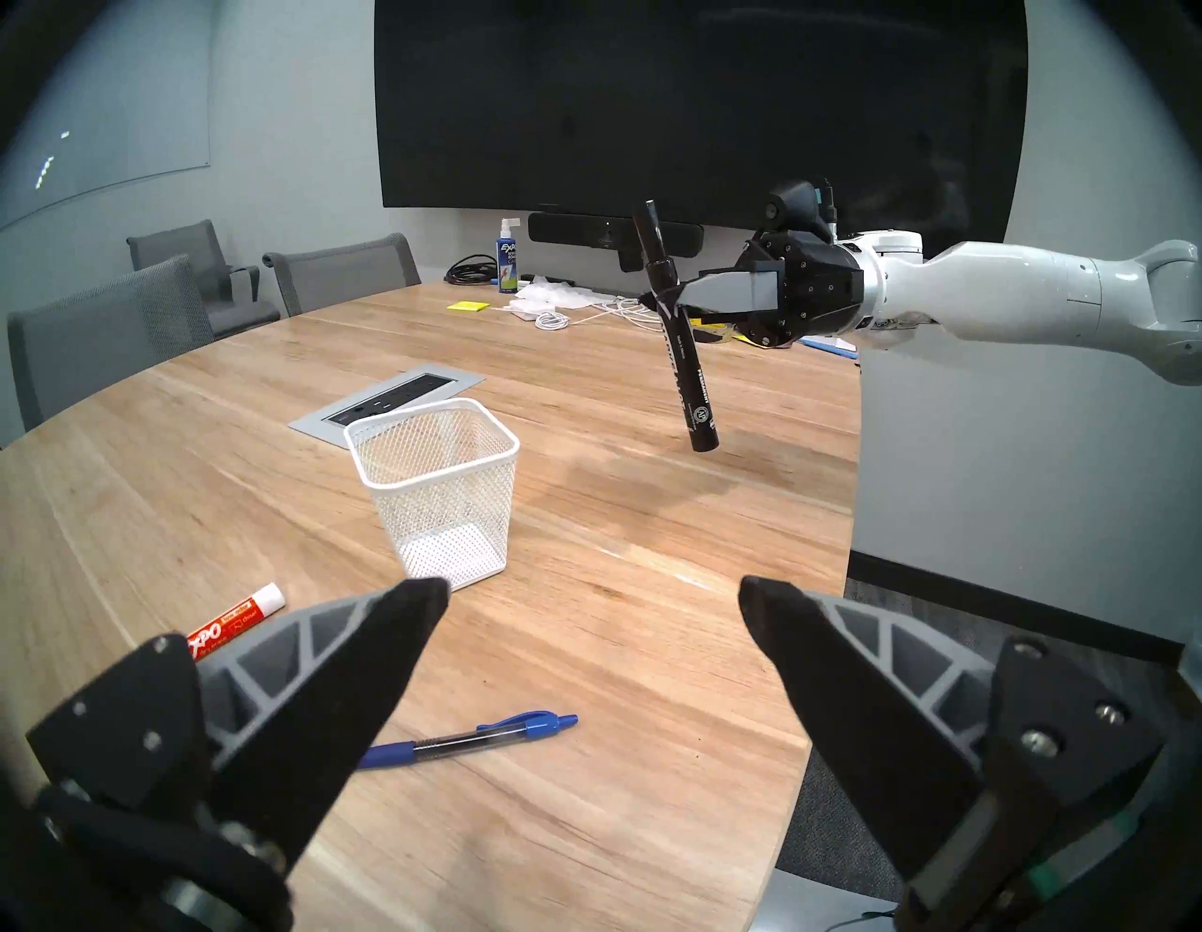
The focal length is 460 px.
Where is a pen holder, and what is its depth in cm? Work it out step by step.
Pixel: (452, 448)
Opposite edges: (419, 406), (483, 578)
Size in pixels = √((483 − 419)² + (578 − 406)²) = 184 px
True size ≈ 13.5 cm
Distance from the camera = focal length × true size / size in pixels = 460 × 13.5 / 184 = 33.8 cm
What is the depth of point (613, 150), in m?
1.009
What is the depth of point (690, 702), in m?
0.262
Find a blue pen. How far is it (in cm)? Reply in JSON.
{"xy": [527, 726], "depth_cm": 23.5}
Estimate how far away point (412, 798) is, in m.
0.205
